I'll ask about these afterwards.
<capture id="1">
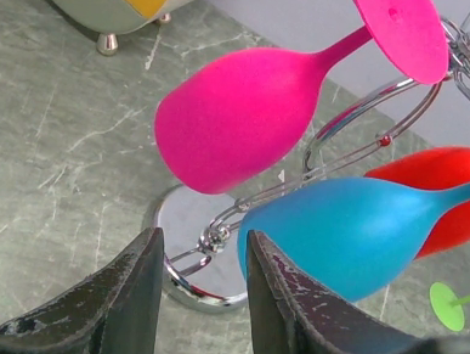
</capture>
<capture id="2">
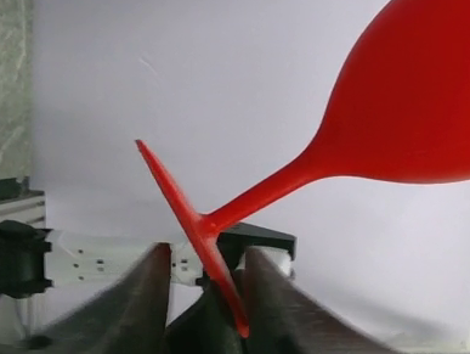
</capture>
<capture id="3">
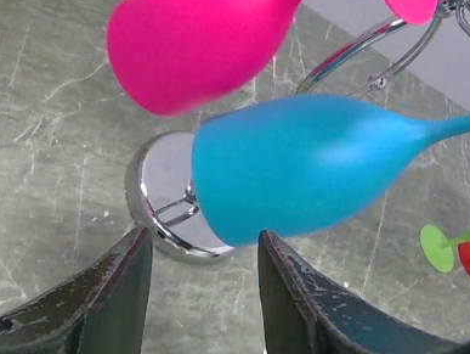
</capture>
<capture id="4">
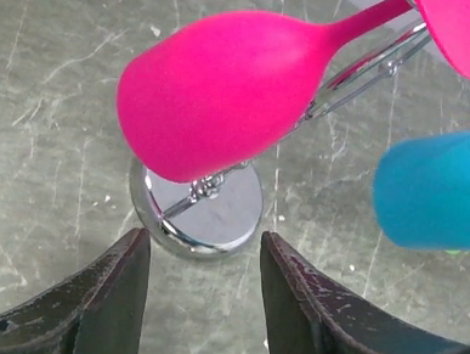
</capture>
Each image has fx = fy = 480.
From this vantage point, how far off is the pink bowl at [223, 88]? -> About 22.5 centimeters
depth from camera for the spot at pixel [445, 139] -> About 31.2 centimeters
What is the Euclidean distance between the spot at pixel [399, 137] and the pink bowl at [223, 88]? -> About 57.9 centimeters
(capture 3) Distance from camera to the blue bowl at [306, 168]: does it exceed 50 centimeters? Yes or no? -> No
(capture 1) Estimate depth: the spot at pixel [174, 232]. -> About 48.1 centimeters
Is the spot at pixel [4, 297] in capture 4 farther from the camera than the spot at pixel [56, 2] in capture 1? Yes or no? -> No
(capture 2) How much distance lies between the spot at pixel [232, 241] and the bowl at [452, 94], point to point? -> About 45.2 centimeters
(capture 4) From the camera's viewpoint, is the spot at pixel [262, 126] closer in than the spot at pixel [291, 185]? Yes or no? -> Yes
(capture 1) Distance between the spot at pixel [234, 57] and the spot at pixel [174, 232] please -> About 24.2 centimeters
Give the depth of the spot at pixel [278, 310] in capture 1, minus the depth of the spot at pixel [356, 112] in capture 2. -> -7.0 centimeters
